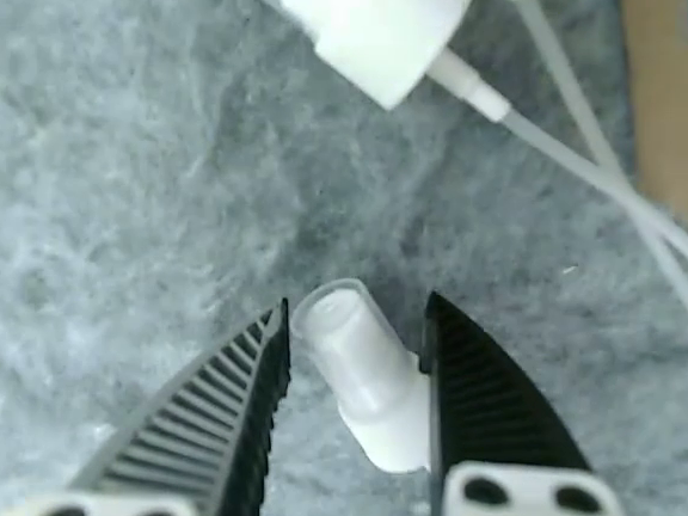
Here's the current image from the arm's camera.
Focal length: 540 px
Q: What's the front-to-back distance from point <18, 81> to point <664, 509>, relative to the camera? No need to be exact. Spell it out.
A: forty-five millimetres
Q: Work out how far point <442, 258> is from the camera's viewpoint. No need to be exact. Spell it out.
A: one hundred eighteen millimetres
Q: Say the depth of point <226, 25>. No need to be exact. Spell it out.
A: ninety-nine millimetres
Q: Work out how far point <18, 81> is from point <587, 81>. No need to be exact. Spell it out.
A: one hundred eight millimetres
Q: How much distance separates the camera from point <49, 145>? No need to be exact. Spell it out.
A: one hundred nine millimetres
